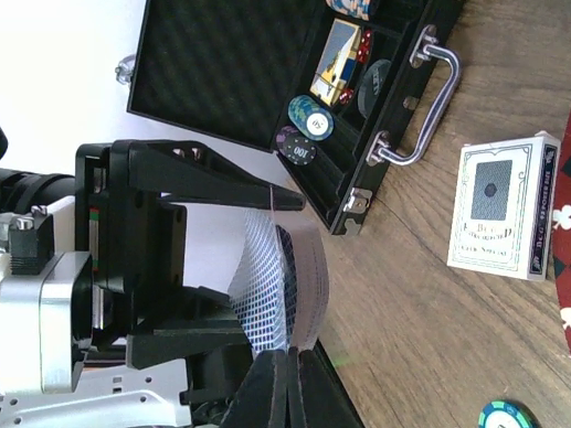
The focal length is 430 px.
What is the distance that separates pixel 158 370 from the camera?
16.70 inches

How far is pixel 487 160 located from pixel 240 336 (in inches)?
8.17

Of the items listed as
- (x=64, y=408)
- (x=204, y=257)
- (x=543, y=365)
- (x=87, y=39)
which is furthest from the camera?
(x=204, y=257)

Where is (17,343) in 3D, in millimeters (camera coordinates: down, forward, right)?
(42, 137, -87)

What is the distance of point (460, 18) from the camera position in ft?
1.20

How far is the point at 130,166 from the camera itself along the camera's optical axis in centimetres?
18.5

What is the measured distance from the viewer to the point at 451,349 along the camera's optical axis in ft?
1.08

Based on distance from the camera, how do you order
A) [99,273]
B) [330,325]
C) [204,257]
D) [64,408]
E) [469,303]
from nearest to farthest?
[99,273], [469,303], [64,408], [330,325], [204,257]

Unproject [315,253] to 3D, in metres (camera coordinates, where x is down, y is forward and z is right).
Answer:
(0.016, 0.172, 0.012)

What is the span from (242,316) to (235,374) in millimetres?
244

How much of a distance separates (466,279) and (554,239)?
0.245 feet

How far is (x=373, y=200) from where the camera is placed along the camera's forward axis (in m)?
0.45

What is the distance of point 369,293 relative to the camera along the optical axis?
0.43 m

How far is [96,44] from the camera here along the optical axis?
0.54m

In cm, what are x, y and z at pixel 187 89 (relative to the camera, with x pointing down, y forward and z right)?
(-16.5, 57.1, -13.1)

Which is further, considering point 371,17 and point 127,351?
point 371,17

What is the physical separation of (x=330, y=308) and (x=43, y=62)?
18.41 inches

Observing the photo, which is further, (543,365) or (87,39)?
(87,39)

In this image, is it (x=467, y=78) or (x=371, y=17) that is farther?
(x=371, y=17)

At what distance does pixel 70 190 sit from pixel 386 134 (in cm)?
28.2

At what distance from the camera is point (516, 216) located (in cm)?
27.2

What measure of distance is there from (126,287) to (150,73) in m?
0.43

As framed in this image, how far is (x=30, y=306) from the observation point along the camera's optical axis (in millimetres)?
136
